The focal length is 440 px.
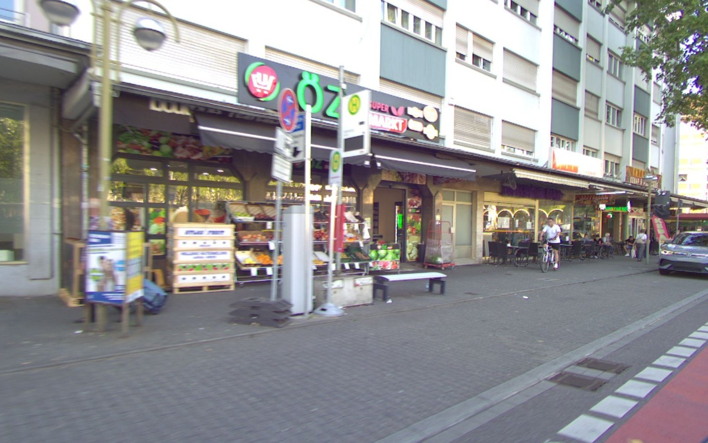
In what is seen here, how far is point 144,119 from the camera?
6938 millimetres

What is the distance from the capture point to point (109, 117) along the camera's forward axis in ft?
21.6

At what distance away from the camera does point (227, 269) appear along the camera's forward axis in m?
8.98

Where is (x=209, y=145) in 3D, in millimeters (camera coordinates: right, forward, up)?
(-2915, 8880, 1461)

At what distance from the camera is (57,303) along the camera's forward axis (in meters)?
7.01

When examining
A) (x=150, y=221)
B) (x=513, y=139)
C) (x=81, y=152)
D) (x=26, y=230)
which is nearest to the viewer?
(x=26, y=230)

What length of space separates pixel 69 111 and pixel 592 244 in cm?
2195

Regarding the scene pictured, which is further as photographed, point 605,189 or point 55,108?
point 605,189

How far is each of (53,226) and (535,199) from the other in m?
17.8

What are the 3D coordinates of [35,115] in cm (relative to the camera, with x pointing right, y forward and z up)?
(-553, 764, 176)

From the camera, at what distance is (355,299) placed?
310 inches

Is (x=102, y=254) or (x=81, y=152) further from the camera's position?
(x=81, y=152)

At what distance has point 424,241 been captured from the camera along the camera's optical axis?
15.0 m

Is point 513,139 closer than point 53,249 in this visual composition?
No

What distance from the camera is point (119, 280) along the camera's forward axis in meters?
5.32

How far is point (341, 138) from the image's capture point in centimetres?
802

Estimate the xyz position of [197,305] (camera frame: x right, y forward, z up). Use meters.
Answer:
(-2.59, 7.25, -1.35)

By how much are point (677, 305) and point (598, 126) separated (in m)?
17.6

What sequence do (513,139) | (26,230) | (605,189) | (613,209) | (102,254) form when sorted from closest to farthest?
1. (102,254)
2. (26,230)
3. (513,139)
4. (605,189)
5. (613,209)

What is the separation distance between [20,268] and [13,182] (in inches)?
56.1

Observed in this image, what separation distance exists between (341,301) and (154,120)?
4187 mm

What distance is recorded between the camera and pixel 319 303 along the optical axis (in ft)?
24.6

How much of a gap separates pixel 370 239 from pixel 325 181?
619cm
